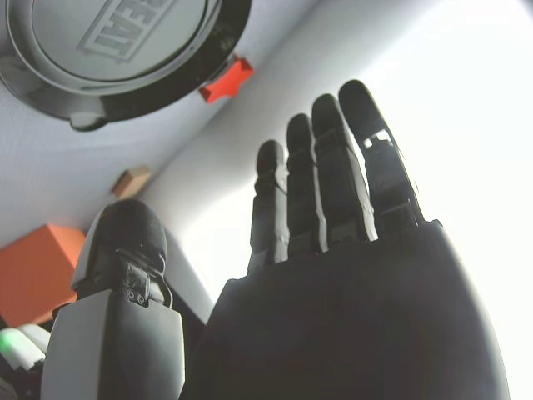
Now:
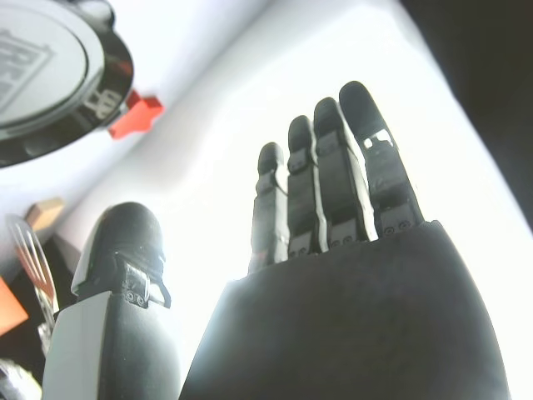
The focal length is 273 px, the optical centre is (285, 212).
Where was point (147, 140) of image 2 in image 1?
[231, 107]
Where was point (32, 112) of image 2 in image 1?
[150, 63]
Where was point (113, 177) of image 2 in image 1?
[194, 147]
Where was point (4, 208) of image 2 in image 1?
[104, 170]
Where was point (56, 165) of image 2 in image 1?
[153, 127]
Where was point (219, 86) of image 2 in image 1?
[306, 47]
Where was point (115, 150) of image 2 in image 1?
[203, 115]
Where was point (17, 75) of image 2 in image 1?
[148, 18]
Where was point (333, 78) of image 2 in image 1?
[431, 32]
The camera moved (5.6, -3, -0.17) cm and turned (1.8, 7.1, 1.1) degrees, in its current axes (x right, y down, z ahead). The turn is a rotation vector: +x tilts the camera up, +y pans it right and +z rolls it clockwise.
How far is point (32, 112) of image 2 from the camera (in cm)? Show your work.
Match in image 1: (150, 63)
Lens distortion: too large to triangulate
Depth by eye: about 19.3 cm
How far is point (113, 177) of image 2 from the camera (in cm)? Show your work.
Match in image 1: (194, 147)
Lens distortion: small
With the camera's turn undone = (194, 147) rotated by (-1.8, -7.1, -1.1) degrees = (154, 155)
Disparity in x = 154 - 113 = 41 px
Pixels from centre = 154 - 285 = -131 px
Depth = (focal length * move right - pixels from centre * move ahead) / disparity = (273 * 5.6 - (-131) * (-0.17)) / 41 = (1528.8 - 22.27) / 41 = 1506.53 / 41 = 36.7 cm
